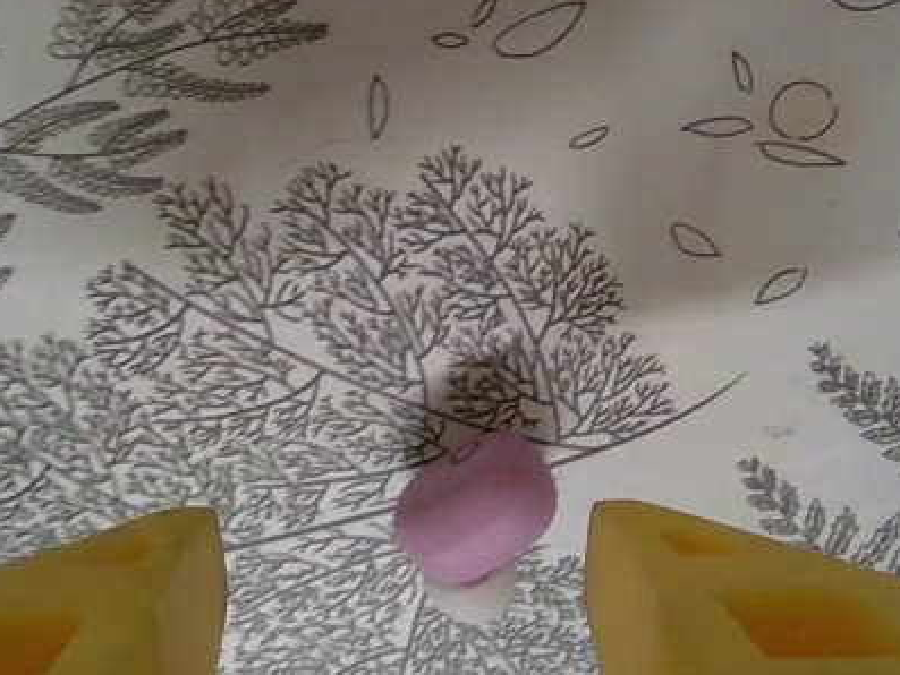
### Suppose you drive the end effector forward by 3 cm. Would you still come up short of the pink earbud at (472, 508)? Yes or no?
No

